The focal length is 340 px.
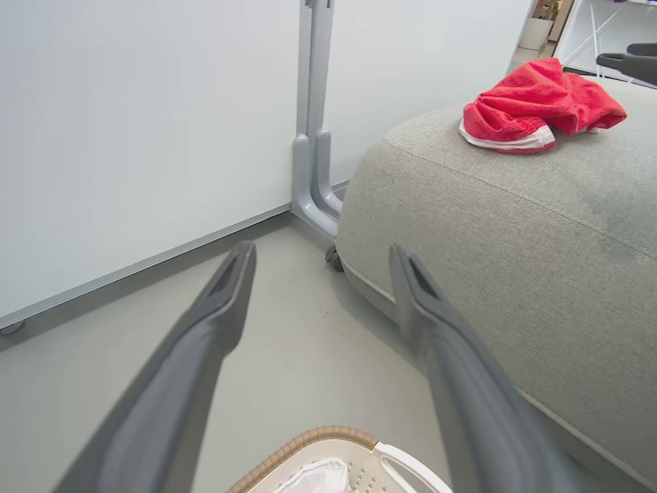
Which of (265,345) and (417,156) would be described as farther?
(265,345)

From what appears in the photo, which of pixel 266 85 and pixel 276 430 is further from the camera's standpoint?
pixel 266 85

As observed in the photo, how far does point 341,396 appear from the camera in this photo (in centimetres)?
50.6

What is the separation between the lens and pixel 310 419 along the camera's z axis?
47.5cm

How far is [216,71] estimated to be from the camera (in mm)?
501

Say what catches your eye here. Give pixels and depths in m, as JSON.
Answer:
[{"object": "red garment", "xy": [525, 103], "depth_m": 0.386}, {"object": "grey post", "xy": [313, 103], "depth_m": 0.674}, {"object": "basket", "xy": [313, 435], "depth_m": 0.319}, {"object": "seat", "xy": [560, 239], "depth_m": 0.340}, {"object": "pale wall panel", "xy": [45, 136], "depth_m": 0.386}]

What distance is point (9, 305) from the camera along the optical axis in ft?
1.475

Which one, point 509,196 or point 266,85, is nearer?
point 509,196

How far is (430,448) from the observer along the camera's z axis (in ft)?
1.517

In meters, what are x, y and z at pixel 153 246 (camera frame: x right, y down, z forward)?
(-0.308, -0.001, 0.573)

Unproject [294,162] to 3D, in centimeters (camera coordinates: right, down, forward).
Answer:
(-7.3, -18.1, 71.1)

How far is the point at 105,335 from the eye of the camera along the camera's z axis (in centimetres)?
53.3

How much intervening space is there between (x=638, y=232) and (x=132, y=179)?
0.624 metres

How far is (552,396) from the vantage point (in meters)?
0.385

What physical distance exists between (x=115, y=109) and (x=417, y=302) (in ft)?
1.654

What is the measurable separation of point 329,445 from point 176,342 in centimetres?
31.7

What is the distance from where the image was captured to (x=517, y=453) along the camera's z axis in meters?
0.054

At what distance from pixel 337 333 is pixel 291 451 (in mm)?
291
